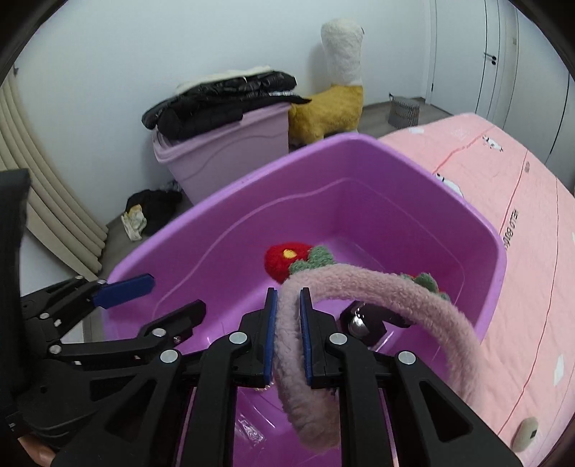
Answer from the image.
Operator: If you stretched a string from the point at x=240, y=160 straight to the pink headband seen at x=377, y=287, how long would it be? A rough figure will do. Say it as you would aloud.
Robot: One hundred one centimetres.
Operator: The pink headband seen at x=377, y=287 or the purple bin seen at x=395, y=168: which one is nearer the camera?
Robot: The pink headband.
Operator: Find the distance between the point at x=233, y=155 and the camera. A rough figure will do. Say it as you would aloud.
Robot: Ninety-six centimetres.
Operator: Is the point at x=258, y=243 out past 58 centimetres from the camera? (yes/no)
Robot: No.
Operator: What's farther from the viewpoint: the point at x=213, y=274 or the point at x=240, y=160?
Robot: The point at x=240, y=160.
Operator: What's the camera's distance to the point at x=150, y=106? A rough figure will do. Say it as you would aloud.
Robot: Ninety-one centimetres.
